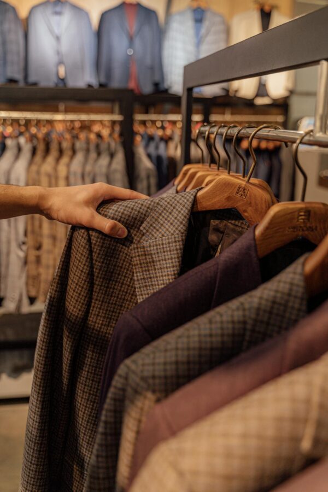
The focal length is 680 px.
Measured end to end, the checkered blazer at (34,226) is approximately 0.76m.
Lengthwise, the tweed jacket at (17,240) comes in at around 0.83m.
